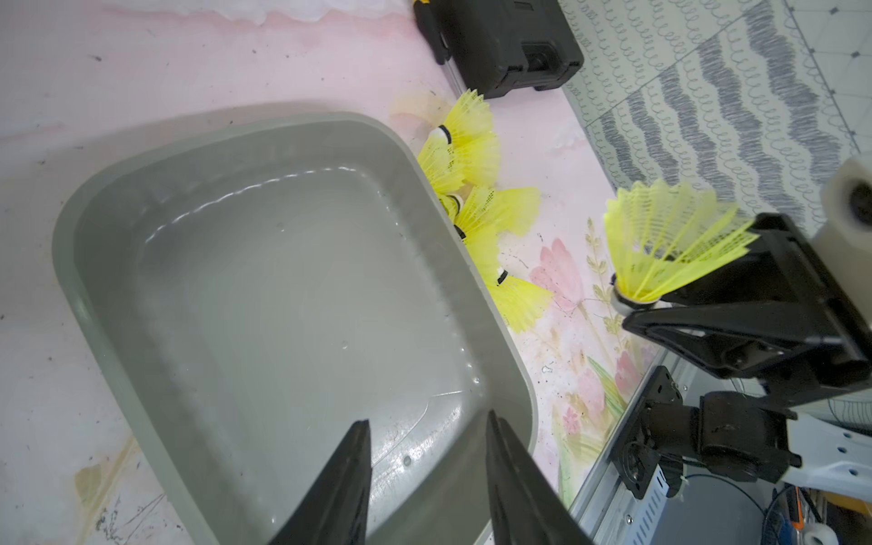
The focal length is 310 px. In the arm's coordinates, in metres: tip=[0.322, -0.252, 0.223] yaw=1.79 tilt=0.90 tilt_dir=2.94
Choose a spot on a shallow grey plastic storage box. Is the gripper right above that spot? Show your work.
Shallow grey plastic storage box: pixel (270, 284)
Where the gripper would land: (322, 399)
Gap right in the picture ≈ -0.053 m
Gap up in the picture ≈ 0.088 m
Picture right, in the arm's axes = (cos(yaw), sin(yaw)) = (cos(1.79), sin(1.79)) = (-0.217, 0.976)
Picture up, in the arm's axes = (-sin(yaw), cos(yaw)) = (-0.976, -0.217)
Move = gap right × picture right + gap up × picture up = -0.053 × (-0.217, 0.976) + 0.088 × (-0.976, -0.217) = (-0.074, -0.071) m
Goal = tip + move = (0.322, -0.252) + (-0.074, -0.071) = (0.248, -0.323) m
Length of the move = √((-0.074)² + (-0.071)²) = 0.103 m
Lined up (within 0.02 m)? 0.103 ≥ 0.02, so no
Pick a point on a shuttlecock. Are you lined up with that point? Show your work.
Shuttlecock: pixel (676, 233)
Where the gripper would land: (322, 399)
Gap right in the picture ≈ 0.135 m
Gap up in the picture ≈ 0.084 m
Picture right, in the arm's axes = (cos(yaw), sin(yaw)) = (cos(1.79), sin(1.79)) = (-0.217, 0.976)
Picture up, in the arm's axes = (-sin(yaw), cos(yaw)) = (-0.976, -0.217)
Move = gap right × picture right + gap up × picture up = 0.135 × (-0.217, 0.976) + 0.084 × (-0.976, -0.217) = (-0.111, 0.114) m
Goal = tip + move = (0.322, -0.252) + (-0.111, 0.114) = (0.211, -0.138) m
Length of the move = √((-0.111)² + 0.114²) = 0.159 m
Lined up (within 0.02 m)? 0.159 ≥ 0.02, so no
